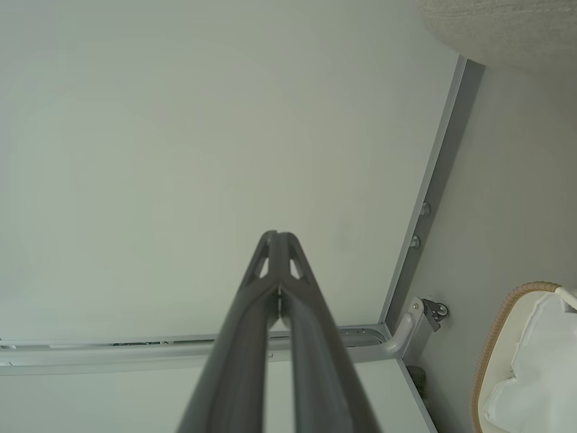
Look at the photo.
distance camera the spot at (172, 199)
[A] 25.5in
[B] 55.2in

[A] 25.5in

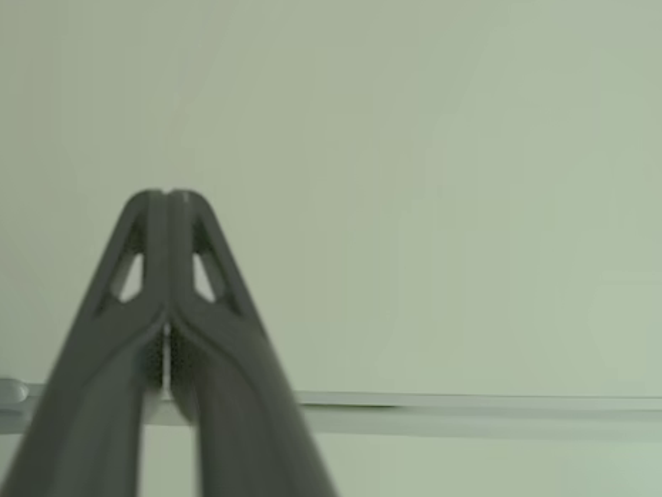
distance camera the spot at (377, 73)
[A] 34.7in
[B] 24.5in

[B] 24.5in

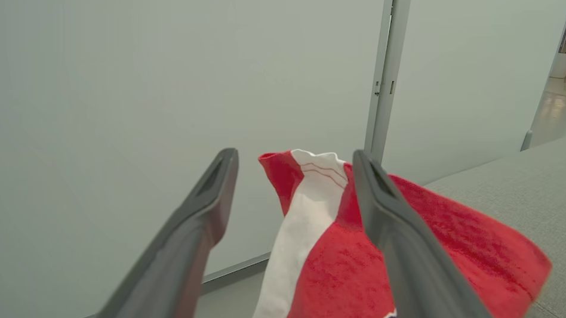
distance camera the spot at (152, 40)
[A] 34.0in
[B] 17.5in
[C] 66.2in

[B] 17.5in

